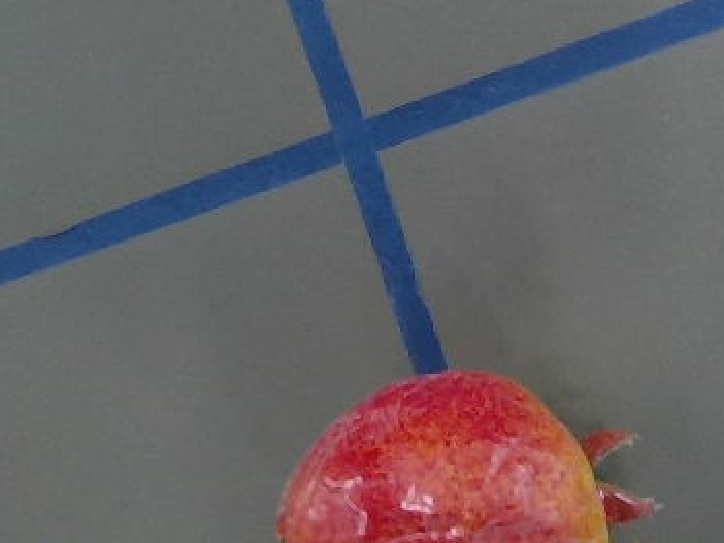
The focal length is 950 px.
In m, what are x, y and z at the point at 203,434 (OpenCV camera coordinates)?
(-0.047, 0.048, 0.290)

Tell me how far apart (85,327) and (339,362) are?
7.9cm

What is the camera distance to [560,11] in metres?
0.253

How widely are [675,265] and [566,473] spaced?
7.3 centimetres

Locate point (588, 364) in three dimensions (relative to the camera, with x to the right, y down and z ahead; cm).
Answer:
(6.3, 2.6, 26.1)

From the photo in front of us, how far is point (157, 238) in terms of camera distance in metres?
0.287

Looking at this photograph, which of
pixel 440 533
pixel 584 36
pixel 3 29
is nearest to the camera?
pixel 440 533

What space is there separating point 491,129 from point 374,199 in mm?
39

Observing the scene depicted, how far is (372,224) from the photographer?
27.1 cm

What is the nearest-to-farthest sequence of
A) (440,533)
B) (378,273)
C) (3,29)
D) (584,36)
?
1. (440,533)
2. (584,36)
3. (378,273)
4. (3,29)

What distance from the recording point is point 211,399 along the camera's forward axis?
28.8 cm

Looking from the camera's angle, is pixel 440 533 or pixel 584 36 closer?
pixel 440 533

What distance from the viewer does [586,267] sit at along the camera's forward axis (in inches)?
10.16

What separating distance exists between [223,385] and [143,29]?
0.107m

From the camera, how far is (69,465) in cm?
30.1

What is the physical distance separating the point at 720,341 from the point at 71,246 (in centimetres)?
19.0

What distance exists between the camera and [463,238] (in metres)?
0.266

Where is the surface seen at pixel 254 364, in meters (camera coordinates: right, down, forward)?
(-0.031, 0.027, 0.284)

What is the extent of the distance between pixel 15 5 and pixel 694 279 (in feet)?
0.701

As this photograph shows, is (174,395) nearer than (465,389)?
No

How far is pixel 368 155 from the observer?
0.885 ft

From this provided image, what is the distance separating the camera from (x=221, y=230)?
0.926 feet

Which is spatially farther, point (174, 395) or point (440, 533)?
point (174, 395)
